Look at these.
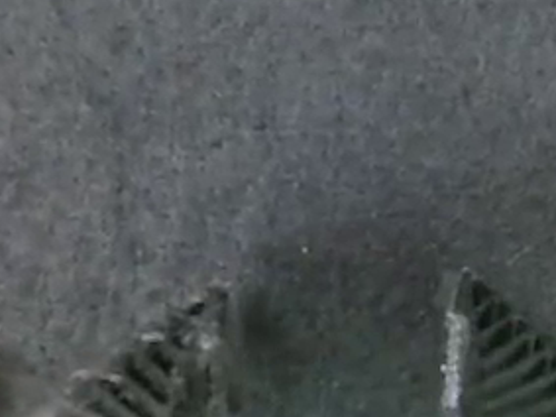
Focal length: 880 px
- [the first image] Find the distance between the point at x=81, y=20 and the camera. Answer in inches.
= 4.7
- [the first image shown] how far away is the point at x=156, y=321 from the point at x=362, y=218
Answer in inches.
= 1.3
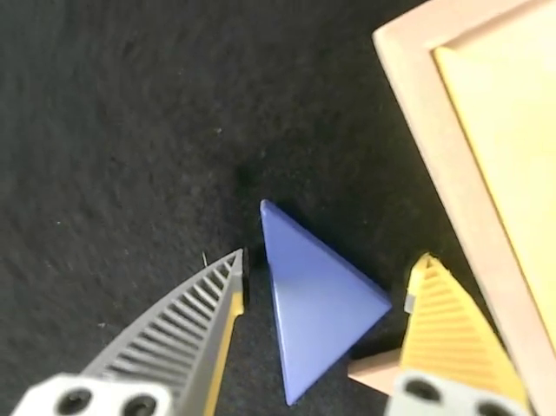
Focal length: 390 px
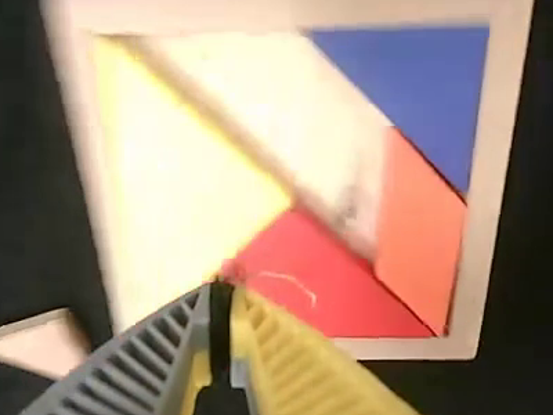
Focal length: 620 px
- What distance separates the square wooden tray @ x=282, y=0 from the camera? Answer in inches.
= 6.6
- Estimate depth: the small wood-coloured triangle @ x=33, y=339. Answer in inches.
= 8.5
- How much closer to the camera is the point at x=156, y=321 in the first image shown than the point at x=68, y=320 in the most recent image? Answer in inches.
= 3.4
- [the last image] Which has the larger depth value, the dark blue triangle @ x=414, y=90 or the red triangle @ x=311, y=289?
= red triangle
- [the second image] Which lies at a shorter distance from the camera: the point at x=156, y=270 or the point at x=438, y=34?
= point at x=438, y=34
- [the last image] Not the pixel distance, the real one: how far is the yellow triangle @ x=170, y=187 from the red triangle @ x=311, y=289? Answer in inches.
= 2.3
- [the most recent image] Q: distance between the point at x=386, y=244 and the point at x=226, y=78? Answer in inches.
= 2.9
